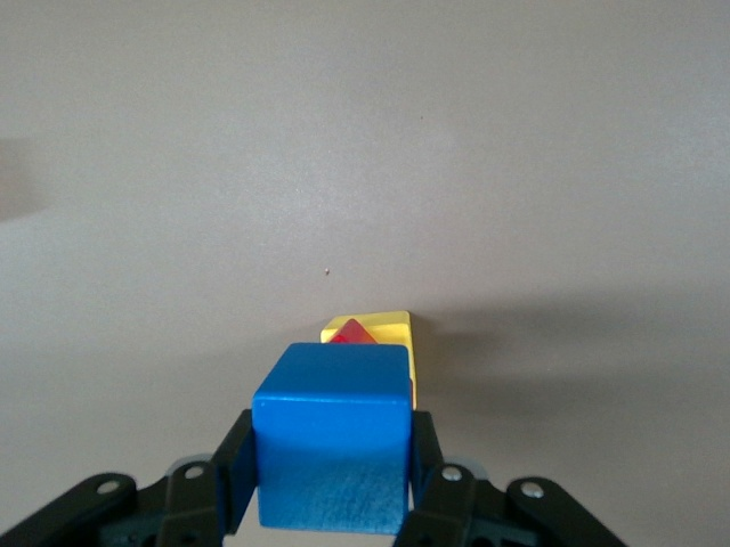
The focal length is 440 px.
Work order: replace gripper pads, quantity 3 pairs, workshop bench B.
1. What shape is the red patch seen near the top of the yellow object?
The part that shows looks like a triangle.
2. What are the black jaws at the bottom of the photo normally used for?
They are used for gripping and holding objects.
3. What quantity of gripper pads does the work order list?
3 pairs
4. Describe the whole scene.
A black gripper holds a blue block above a plain, light grey surface. A yellow object with a bit of red showing is partly hidden behind the block. Soft shadows fall on the surface to the right and at the left edge.
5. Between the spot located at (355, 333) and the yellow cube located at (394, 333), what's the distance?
approx. 2.7 cm
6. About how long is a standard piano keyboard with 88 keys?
A standard 88-key piano keyboard is about 1.2 metres long.
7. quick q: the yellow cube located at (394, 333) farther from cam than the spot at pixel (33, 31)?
no
